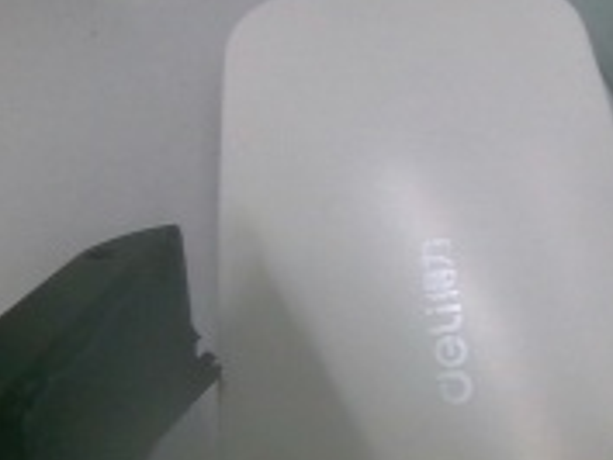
Tell me which of point (126, 12) and point (441, 12) sits nearer to the lens. -> The nearer one is point (441, 12).
Which of point (12, 133) or point (306, 39) is the shorter distance from the camera? -> Pretty sure it's point (306, 39).
How far does point (510, 351) lie from the point of view of this shot? Answer in centimetres. -> That's 10.1 centimeters.
What's the camera depth reading for point (490, 32)? Answer in centimetres. -> I'd say 12.5 centimeters.
Along the viewing direction, how far away is point (181, 434)? Answer in centimetres. -> Estimated at 13.1 centimeters.
Compute the norm of the vector from point (441, 12) to point (306, 39). Answer in centimetres. -> ~2.4 centimeters
